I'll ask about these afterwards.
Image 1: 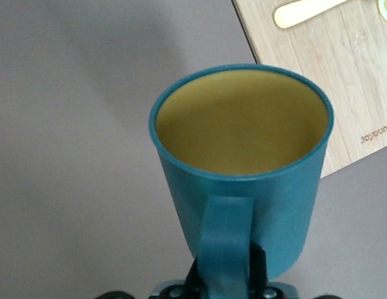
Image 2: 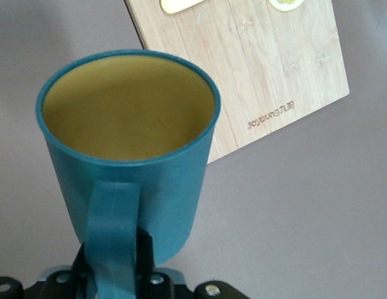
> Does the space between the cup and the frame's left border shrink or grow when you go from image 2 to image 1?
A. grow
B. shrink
A. grow
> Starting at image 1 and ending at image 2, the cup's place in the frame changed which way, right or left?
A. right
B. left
B. left
